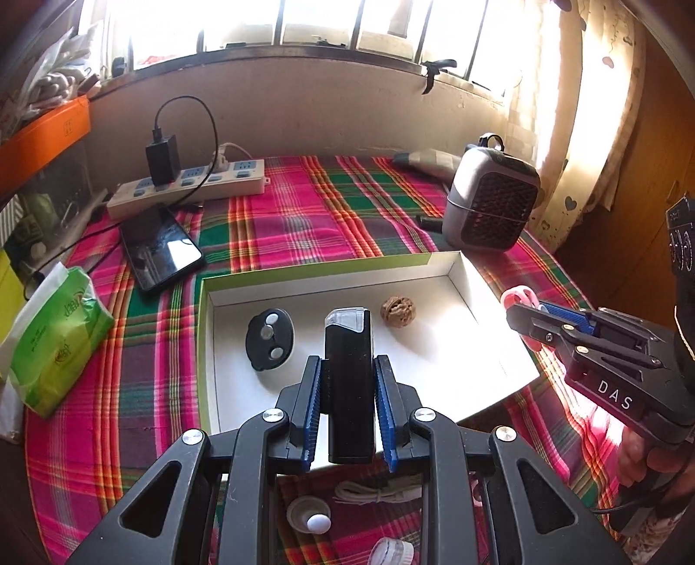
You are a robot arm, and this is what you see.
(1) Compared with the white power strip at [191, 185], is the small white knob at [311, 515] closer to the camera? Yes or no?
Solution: Yes.
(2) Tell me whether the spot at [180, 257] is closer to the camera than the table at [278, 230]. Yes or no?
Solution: Yes.
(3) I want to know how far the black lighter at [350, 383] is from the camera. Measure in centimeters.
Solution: Roughly 10.0 centimeters.
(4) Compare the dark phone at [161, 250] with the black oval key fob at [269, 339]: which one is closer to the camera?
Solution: The black oval key fob.
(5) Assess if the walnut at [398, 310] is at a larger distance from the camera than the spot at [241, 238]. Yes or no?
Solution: No.
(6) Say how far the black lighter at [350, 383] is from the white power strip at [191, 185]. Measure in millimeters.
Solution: Roughly 341 millimeters.
